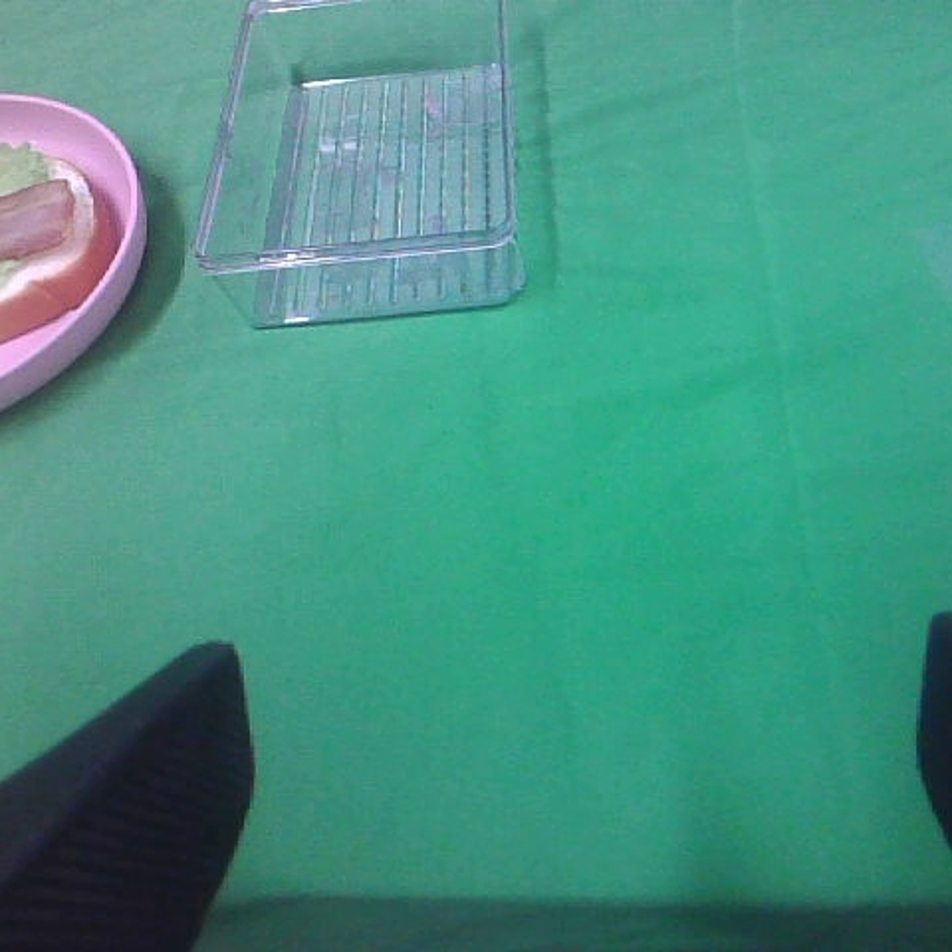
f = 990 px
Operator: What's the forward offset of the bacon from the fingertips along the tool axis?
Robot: 35.5 cm
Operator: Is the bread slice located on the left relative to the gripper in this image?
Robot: Yes
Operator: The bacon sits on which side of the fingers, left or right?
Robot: Left
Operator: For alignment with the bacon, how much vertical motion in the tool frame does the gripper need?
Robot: 0.3 cm up
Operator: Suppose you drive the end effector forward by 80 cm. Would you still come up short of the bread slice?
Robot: No
